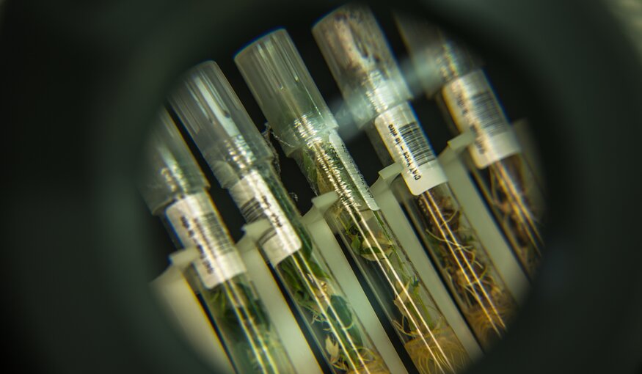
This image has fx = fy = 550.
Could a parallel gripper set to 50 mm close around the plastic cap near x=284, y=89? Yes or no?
yes
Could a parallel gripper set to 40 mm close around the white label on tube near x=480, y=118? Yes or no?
yes
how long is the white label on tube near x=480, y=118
34 mm
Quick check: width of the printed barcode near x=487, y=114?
11 mm
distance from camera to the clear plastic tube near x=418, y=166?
203 mm
